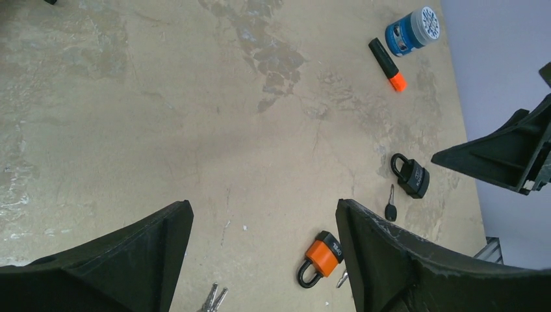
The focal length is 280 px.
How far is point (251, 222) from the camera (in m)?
0.324
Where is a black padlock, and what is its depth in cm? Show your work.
Location: (414, 177)
Edges: (399, 185), (419, 163)
Size in pixels = √((419 − 399)² + (185 − 163)²) = 30 px
Physical size ≈ 5.3 cm
Distance = focal length × physical size ÷ size in pixels = 280 × 5.3 ÷ 30 = 49.5 cm
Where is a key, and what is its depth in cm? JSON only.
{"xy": [391, 212], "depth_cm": 46.4}
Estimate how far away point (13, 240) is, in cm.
21.0
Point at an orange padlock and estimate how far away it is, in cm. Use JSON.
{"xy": [324, 253], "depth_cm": 35.3}
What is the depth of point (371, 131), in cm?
46.6
